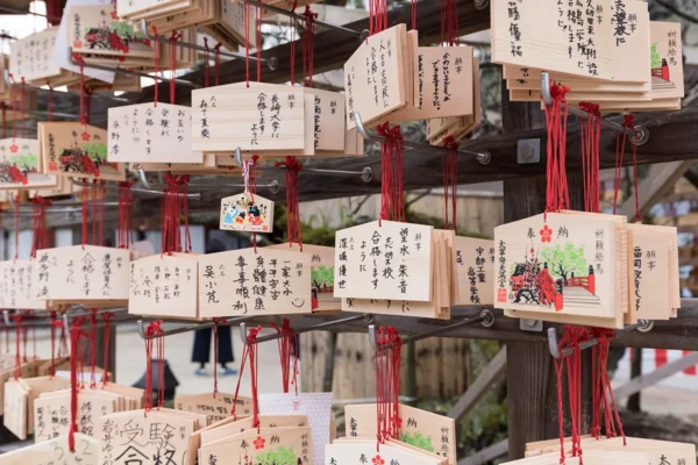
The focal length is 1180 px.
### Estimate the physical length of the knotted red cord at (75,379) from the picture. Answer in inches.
8

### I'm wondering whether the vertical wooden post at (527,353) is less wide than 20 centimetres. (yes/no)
yes

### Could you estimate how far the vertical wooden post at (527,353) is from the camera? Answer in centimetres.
153

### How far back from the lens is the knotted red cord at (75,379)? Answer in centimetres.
170

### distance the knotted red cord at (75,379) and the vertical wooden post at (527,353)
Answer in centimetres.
65

